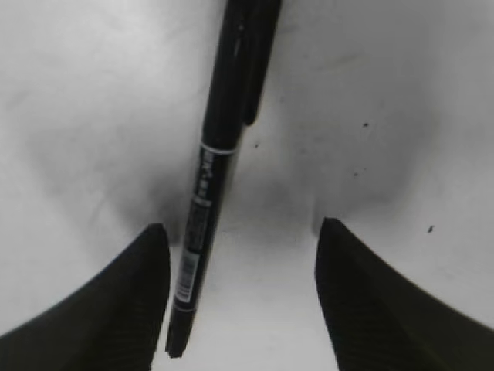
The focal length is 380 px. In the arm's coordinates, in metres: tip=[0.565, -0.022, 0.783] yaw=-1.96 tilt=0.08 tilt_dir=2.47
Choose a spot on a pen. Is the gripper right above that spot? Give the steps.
Pen: at (220, 178)
Going straight down, the gripper lands at: (244, 231)
Offset right in the image: about -0.007 m
Offset up in the image: about 0.025 m
Image right, in the arm's axes = (cos(yaw), sin(yaw)) = (cos(-1.96), sin(-1.96)) = (-0.379, -0.925)
Image up, in the arm's axes = (-sin(yaw), cos(yaw)) = (0.925, -0.379)
Move = offset right * image right + offset up * image up = -0.007 * (-0.379, -0.925) + 0.025 * (0.925, -0.379) = (0.026, -0.003) m
New position = tip + move = (0.565, -0.022) + (0.026, -0.003) = (0.591, -0.025) m
Length of the move = sqrt(0.026^2 + (-0.003)^2) = 0.026 m
Lined up (within 0.02 m)? 0.026 >= 0.02, so no
